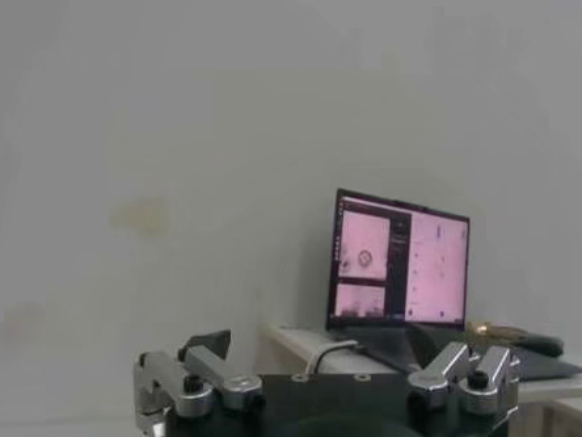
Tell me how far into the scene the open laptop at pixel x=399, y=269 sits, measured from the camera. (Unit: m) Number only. 0.834
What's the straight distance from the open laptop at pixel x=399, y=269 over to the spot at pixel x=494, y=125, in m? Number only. 0.473
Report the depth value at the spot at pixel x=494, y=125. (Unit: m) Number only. 1.034
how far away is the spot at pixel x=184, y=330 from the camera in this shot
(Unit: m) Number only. 0.727
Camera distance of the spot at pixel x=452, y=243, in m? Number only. 0.914
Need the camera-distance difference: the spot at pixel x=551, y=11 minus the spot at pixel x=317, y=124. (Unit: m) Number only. 0.276
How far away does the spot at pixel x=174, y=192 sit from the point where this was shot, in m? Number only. 0.721
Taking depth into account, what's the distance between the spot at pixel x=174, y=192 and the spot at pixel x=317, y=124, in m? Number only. 0.302
